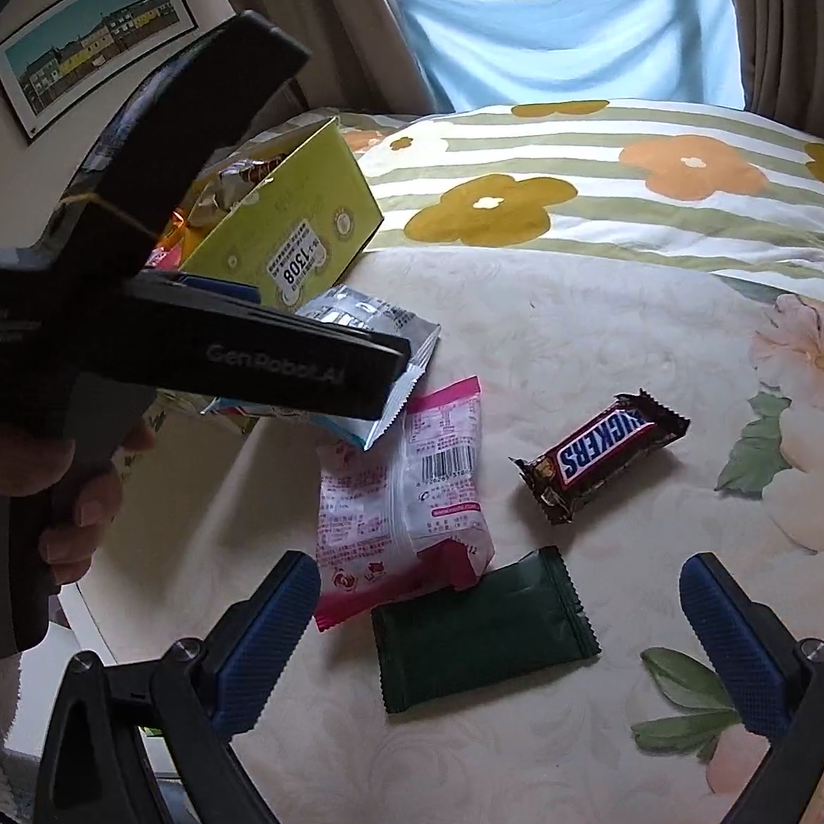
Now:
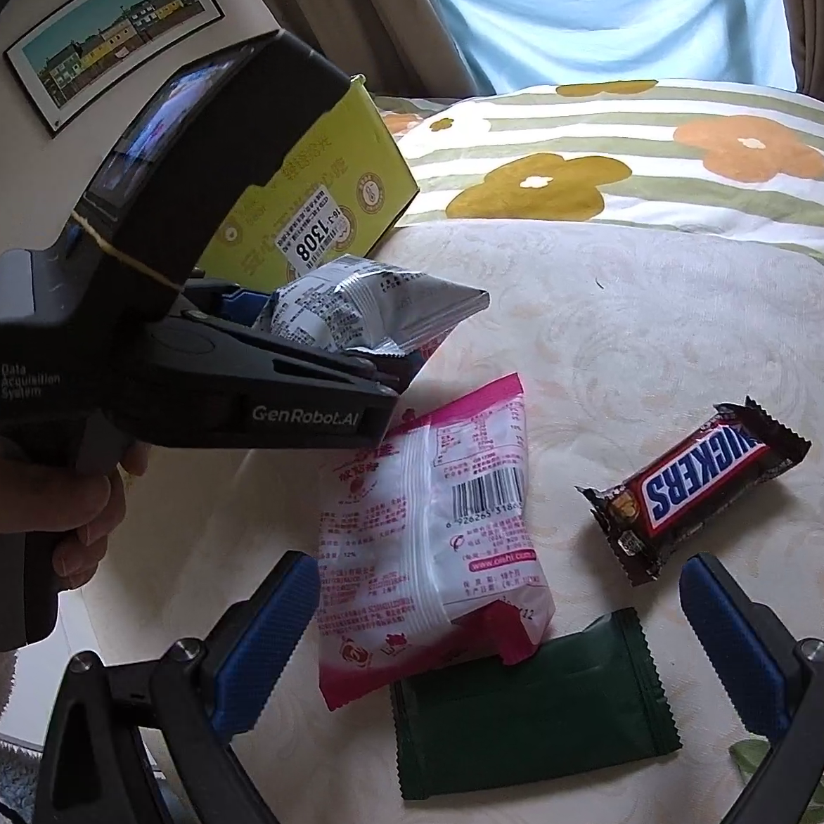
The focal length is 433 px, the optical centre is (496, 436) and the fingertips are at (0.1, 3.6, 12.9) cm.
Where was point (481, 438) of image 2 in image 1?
[445, 424]
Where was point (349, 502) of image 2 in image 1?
[343, 469]
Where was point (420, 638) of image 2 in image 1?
[394, 566]
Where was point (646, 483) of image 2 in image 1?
[560, 452]
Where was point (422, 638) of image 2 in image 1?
[395, 566]
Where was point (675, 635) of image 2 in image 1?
[590, 569]
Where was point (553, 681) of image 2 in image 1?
[495, 601]
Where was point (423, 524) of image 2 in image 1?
[399, 483]
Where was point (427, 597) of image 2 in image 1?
[400, 534]
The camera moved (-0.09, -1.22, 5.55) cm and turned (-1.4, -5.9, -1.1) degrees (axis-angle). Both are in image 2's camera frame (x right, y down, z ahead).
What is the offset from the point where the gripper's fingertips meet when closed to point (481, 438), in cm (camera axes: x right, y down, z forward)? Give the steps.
Same point in image 1: (445, 424)
Lens distortion: small
Corrected for the turn = (445, 424) rotated by (1.4, 5.9, 1.1) degrees = (490, 413)
Parallax in y = 413 - 438 = -25 px
Pixels from centre = 413 - 436 = -23 px
Depth = (focal length * move down - pixels from centre * move ahead) / parallax = (433 * (-1.22) - (-23) * 5.55) / (-25) = (-528.26 - (-127.65)) / (-25) = -400.61 / (-25) = 16.0 cm
Right of the camera = (x - centre x) * depth / focal length = (481 - 496) * 16.0 / 433 = -0.6 cm
Down from the camera = (y - centre y) * depth / focal length = (438 - 436) * 16.0 / 433 = 0.1 cm
Offset = (right, down, depth) - fingertips = (-0.6, 0.1, 16.0) - (0.1, 3.6, 12.9) = (-0.7, -3.5, 3.1) cm
Between the fingers? no
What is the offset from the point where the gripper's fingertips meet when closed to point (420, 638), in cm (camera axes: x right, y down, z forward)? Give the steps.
Same point in image 1: (394, 566)
Lens distortion: too large to triangulate
Estimated depth ~ 12.3 cm
Right of the camera ~ -2.3 cm
Down from the camera ~ 6.3 cm
Offset = (right, down, depth) - fingertips = (-2.3, 6.3, 12.3) - (0.1, 3.6, 12.9) = (-2.4, 2.7, -0.6) cm
Between the fingers? no
